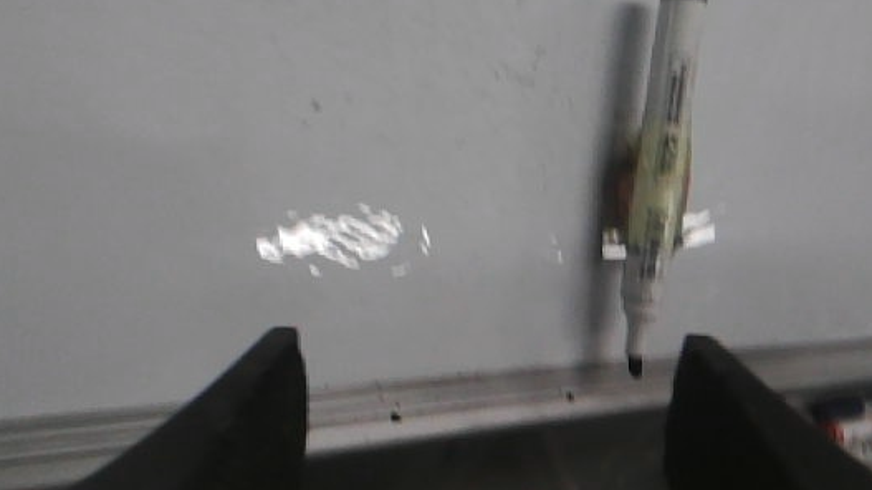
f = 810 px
1. Suppose someone pokes the whiteboard at (247,25) so it slides left in the picture; does it go toward the centre or away from the centre of the frame?
A. toward the centre
B. away from the centre
B
2. Hit the whiteboard at (247,25) from its right side, as seen in the image: would it move toward the picture's middle?
A. no
B. yes
A
